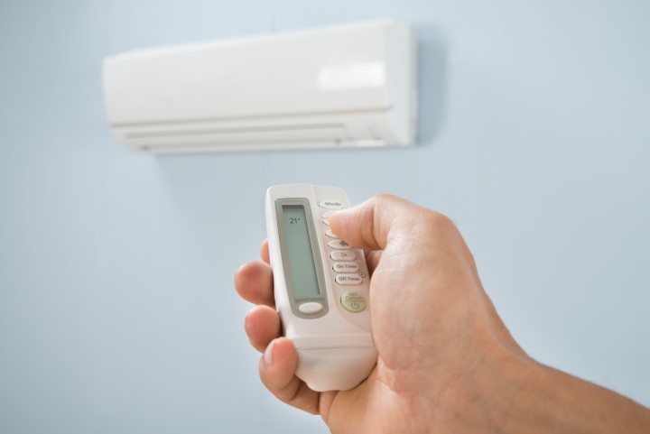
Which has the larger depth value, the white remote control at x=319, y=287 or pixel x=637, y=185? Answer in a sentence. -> Out of the white remote control at x=319, y=287 and pixel x=637, y=185, the one further from the camera is pixel x=637, y=185.
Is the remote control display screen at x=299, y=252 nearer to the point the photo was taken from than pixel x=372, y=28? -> yep
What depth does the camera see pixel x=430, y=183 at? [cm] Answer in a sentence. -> The estimated depth of pixel x=430, y=183 from the camera is 92.4 cm.
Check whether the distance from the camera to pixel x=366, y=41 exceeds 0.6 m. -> yep
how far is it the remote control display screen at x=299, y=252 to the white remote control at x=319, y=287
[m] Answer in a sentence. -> The white remote control at x=319, y=287 lies at a distance from the remote control display screen at x=299, y=252 of about 0.031 m.
